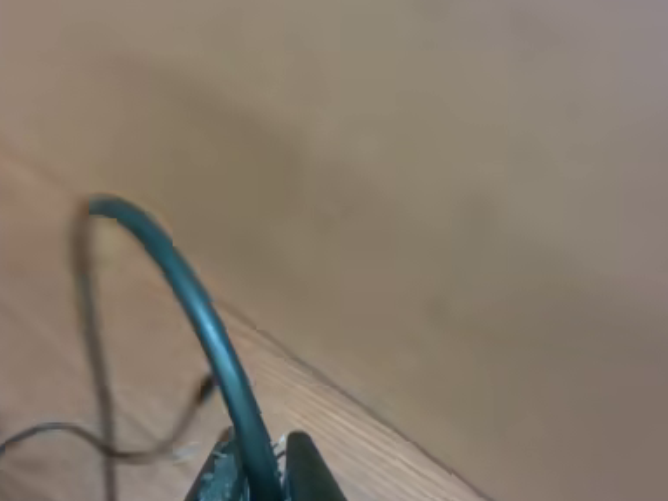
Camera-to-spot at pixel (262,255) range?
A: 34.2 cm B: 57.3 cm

B

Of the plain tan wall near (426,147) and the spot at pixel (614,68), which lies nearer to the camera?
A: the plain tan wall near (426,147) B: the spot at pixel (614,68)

B

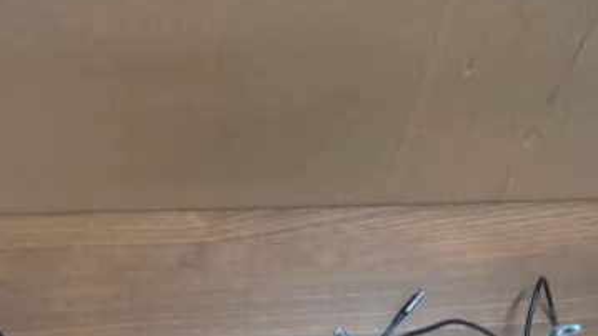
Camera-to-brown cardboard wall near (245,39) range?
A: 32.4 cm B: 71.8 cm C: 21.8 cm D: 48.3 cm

D

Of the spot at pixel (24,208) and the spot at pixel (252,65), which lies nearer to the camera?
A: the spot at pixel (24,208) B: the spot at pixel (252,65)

B

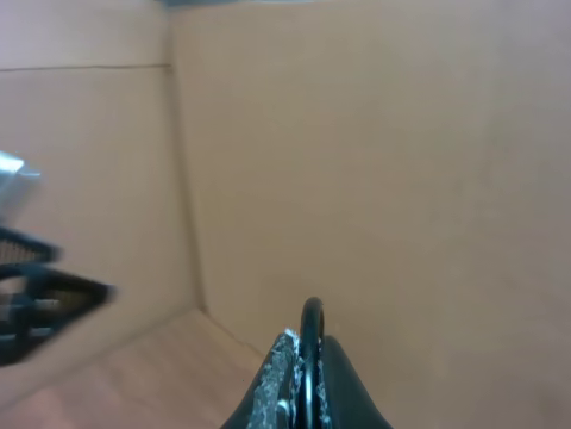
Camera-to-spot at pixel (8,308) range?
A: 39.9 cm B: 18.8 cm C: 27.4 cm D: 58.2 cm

C

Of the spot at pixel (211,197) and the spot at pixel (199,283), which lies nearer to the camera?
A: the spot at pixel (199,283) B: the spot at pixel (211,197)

B

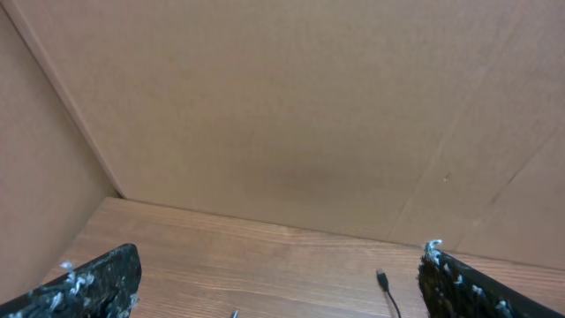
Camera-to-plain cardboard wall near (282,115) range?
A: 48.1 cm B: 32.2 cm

A

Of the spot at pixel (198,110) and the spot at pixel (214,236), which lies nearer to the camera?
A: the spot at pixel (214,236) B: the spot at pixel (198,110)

B

